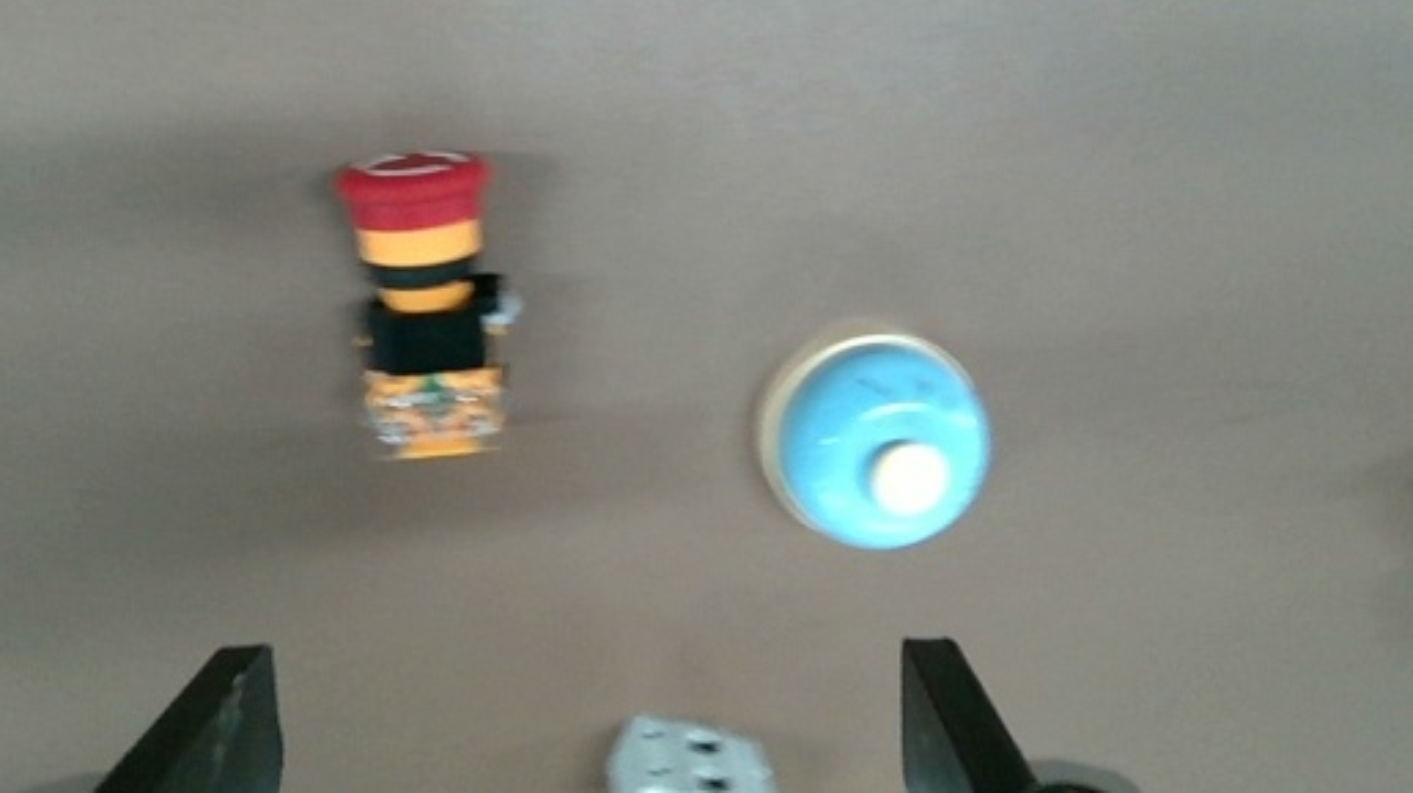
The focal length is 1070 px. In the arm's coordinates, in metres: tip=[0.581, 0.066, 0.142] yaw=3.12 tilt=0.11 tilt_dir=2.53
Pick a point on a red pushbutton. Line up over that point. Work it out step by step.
Red pushbutton: pixel (429, 297)
Where the gripper would land: (567, 388)
Gap right in the image ≈ -0.035 m
Gap up in the image ≈ 0.034 m
Image right, in the arm's axes = (cos(yaw), sin(yaw)) = (cos(3.12), sin(3.12)) = (-1.000, 0.022)
Image up, in the arm's axes = (-sin(yaw), cos(yaw)) = (-0.022, -1.000)
Move = gap right · image right + gap up · image up = -0.035 · (-1.000, 0.022) + 0.034 · (-0.022, -1.000) = (0.034, -0.035) m
Target = tip + move = (0.581, 0.066) + (0.034, -0.035) = (0.615, 0.031) m
Distance to move = √(0.034² + (-0.035)²) = 0.049 m
Lined up before the move (within 0.02 m)? 0.049 ≥ 0.02, so no
